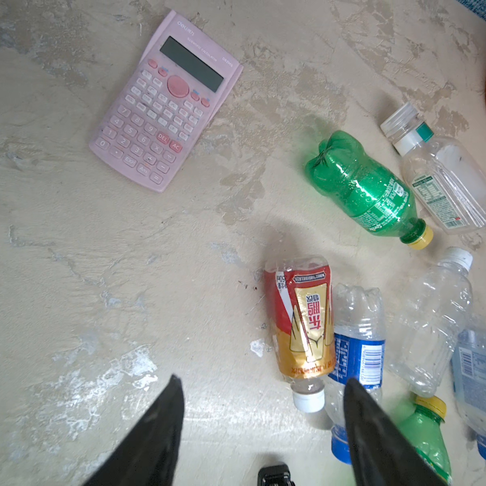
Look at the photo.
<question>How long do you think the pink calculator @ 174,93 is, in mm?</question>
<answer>around 153 millimetres</answer>
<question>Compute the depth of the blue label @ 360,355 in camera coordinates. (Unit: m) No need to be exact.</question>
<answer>around 0.25 metres</answer>
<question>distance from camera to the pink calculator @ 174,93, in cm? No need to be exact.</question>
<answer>around 26 centimetres</answer>
